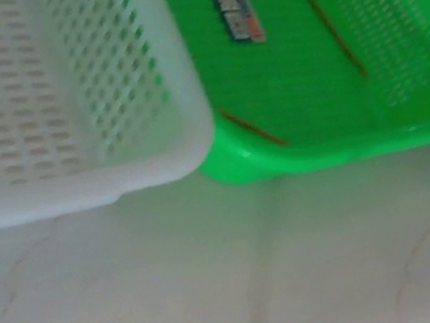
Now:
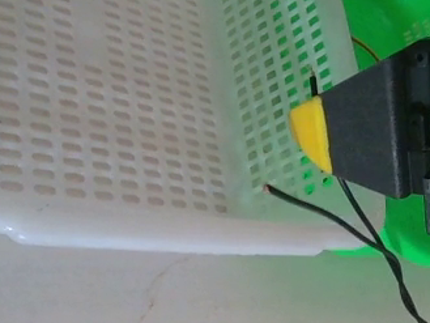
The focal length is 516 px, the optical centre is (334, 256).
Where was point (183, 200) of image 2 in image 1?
[23, 178]
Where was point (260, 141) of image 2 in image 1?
[96, 91]
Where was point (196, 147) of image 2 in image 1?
[30, 116]
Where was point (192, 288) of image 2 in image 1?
[60, 267]
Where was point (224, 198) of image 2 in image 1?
[78, 162]
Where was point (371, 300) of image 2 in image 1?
[295, 221]
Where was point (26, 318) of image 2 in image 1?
out of view
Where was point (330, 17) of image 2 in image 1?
out of view
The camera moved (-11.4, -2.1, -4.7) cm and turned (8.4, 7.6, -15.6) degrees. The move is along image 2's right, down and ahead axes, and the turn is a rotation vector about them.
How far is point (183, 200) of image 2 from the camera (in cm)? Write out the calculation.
Match in image 1: (23, 178)
Lens distortion: small
Corrected for the turn = (23, 178) rotated by (-8.4, -7.6, 15.6) degrees = (-43, 154)
Disparity in x = -43 - 183 = -226 px
Pixels from centre = -43 - 334 = -377 px
Depth = (focal length * move right - pixels from centre * move ahead) / disparity = (516 * (-11.4) - (-377) * (-4.7)) / (-226) = (-5882.4 - 1771.9) / (-226) = -7654.3 / (-226) = 33.9 cm
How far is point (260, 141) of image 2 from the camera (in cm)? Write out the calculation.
Match in image 1: (96, 91)
Lens distortion: small
Corrected for the turn = (96, 91) rotated by (-8.4, -7.6, 15.6) degrees = (67, 95)
Disparity in x = 67 - 260 = -193 px
Pixels from centre = 67 - 334 = -267 px
Depth = (focal length * move right - pixels from centre * move ahead) / disparity = (516 * (-11.4) - (-267) * (-4.7)) / (-193) = (-5882.4 - 1254.9) / (-193) = -7137.3 / (-193) = 37.0 cm
